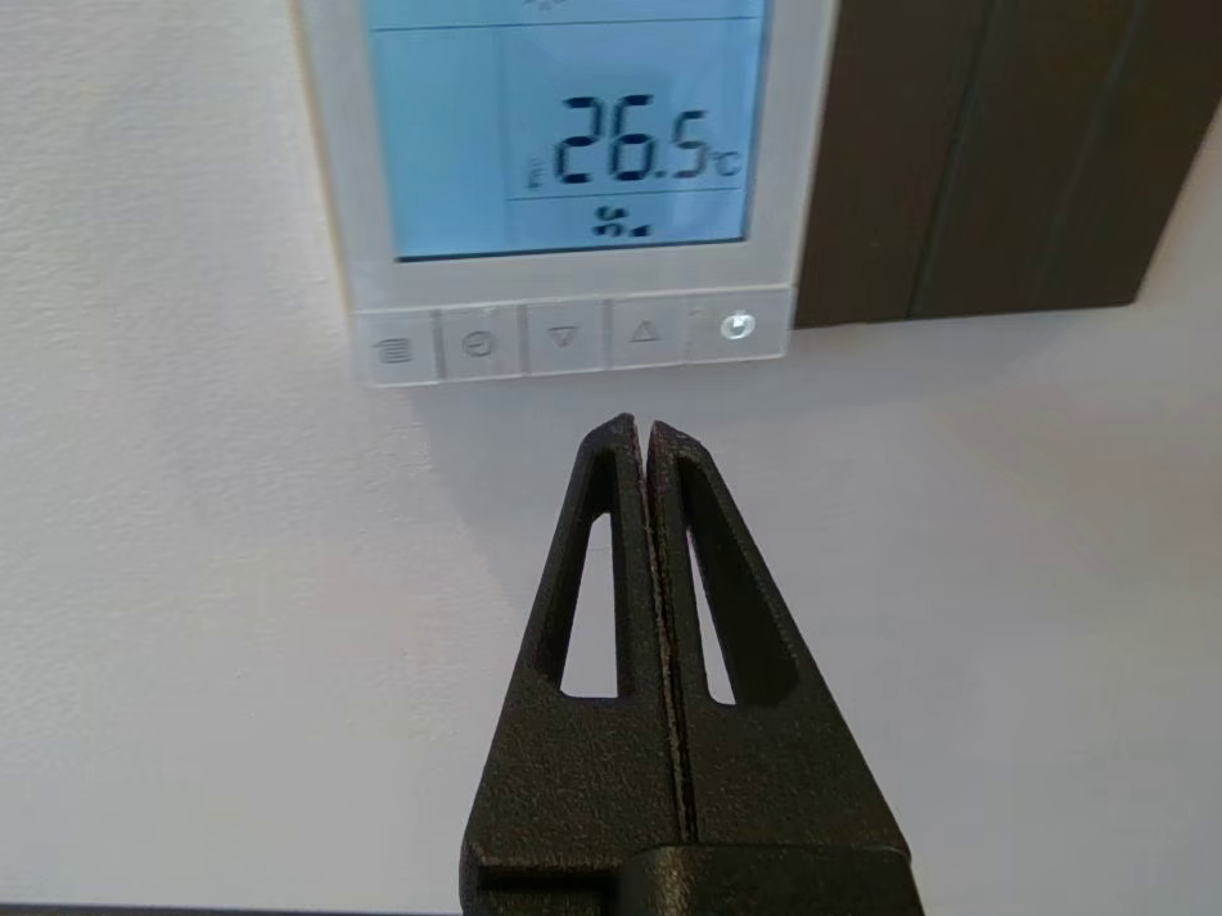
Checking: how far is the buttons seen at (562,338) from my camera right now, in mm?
155 mm

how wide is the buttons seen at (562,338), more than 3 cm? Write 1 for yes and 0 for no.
0

